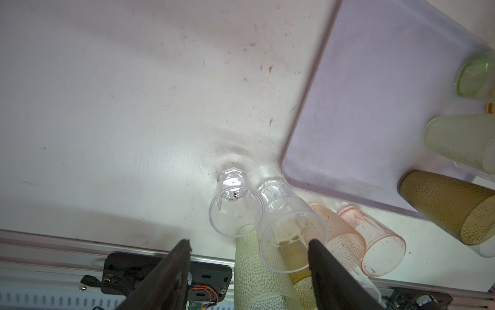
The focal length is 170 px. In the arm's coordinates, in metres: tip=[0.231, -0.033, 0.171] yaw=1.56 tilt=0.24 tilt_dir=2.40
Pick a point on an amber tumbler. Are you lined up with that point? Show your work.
Amber tumbler: at (444, 201)
Where the gripper would land: (227, 156)
Offset right in the image ≈ 0.296 m
Offset up in the image ≈ -0.054 m
Image right, in the arm's axes = (cos(yaw), sin(yaw)) = (cos(1.56), sin(1.56)) = (0.011, 1.000)
Image up, in the arm's axes = (-sin(yaw), cos(yaw)) = (-1.000, 0.011)
Move = offset right · image right + offset up · image up = 0.296 · (0.011, 1.000) + (-0.054) · (-1.000, 0.011) = (0.057, 0.295) m
Target = tip + move = (0.231, -0.033) + (0.057, 0.295) = (0.288, 0.262) m
Distance to move = √(0.057² + 0.295²) = 0.300 m
Lined up (within 0.02 m)? 0.300 ≥ 0.02, so no
